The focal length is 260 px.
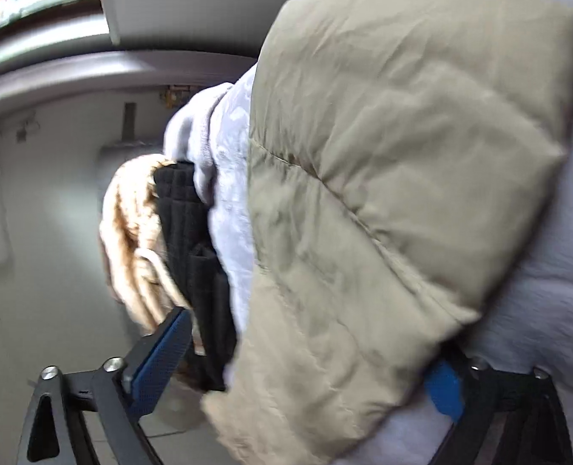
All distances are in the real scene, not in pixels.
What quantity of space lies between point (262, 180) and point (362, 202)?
0.079 m

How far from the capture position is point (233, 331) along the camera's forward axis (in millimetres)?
394

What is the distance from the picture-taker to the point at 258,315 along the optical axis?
20.2 cm

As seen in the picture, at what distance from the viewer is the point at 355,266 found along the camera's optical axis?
98 mm

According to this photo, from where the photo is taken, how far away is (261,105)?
141mm

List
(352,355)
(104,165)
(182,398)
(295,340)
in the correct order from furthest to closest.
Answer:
1. (182,398)
2. (104,165)
3. (295,340)
4. (352,355)

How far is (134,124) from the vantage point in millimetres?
1315

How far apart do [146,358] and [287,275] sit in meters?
0.093

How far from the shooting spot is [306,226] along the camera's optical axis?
0.121 metres

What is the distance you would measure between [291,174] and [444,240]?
0.276 feet

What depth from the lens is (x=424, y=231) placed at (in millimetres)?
69

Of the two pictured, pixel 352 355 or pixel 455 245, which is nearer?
pixel 455 245

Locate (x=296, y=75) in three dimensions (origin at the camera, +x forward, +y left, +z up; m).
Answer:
(0.108, -0.004, 0.075)

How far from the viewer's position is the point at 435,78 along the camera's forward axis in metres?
0.055

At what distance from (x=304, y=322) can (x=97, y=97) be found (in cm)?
183.4

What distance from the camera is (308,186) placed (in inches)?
4.61

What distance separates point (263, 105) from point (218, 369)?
45.7 cm

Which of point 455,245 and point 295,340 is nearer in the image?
point 455,245

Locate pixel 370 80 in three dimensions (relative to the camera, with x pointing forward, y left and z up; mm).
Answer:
(75, -28, 52)

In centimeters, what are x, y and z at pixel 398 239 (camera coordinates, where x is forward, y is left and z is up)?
(7.8, -3.6, -0.2)

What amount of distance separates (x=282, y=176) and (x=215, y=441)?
2.601m

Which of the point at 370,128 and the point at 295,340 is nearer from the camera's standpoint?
the point at 370,128

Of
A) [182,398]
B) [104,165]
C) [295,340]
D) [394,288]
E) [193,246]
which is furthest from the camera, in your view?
[182,398]
